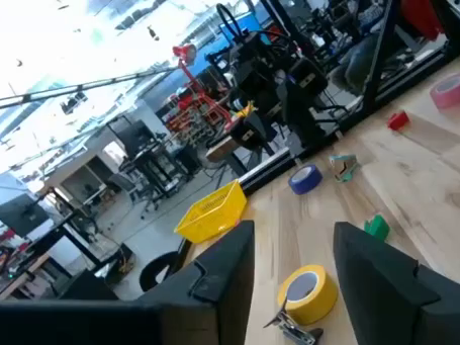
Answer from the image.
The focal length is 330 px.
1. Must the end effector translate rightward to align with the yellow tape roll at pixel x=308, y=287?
yep
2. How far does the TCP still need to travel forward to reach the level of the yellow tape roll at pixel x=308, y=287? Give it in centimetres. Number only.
19.5
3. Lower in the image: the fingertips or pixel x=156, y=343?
pixel x=156, y=343
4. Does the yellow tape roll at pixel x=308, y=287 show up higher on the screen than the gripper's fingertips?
nope
